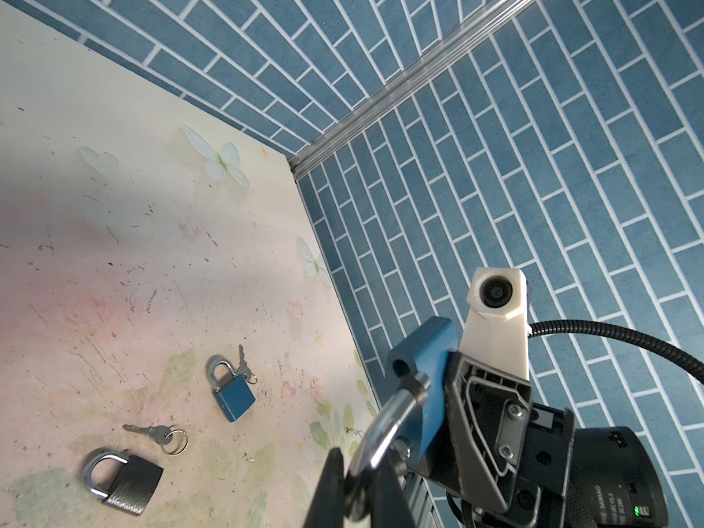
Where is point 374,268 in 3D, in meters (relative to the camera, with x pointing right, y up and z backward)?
(0.052, -0.013, -0.684)

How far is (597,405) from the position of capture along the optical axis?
49.5 cm

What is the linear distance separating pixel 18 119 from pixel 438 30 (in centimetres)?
60.4

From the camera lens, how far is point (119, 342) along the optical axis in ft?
0.866

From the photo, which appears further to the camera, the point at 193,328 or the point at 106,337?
the point at 193,328

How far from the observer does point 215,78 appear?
0.476 m

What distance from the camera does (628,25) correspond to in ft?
1.638

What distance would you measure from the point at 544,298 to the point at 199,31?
2.167 feet

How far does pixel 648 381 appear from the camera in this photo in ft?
1.533

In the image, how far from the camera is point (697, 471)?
17.26 inches

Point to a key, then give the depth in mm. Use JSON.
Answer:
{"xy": [155, 431], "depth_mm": 256}

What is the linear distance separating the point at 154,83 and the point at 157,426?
1.413 feet

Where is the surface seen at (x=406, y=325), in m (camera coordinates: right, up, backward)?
(0.121, -0.131, -0.648)

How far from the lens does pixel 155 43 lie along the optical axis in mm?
404

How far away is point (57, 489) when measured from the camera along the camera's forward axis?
0.635 feet

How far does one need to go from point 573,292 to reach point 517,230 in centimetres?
14.0

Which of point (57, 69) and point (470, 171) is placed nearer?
point (57, 69)

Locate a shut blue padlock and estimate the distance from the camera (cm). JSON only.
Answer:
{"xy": [229, 393], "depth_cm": 32.1}

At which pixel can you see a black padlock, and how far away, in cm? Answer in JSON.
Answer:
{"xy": [125, 475], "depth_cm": 21.9}
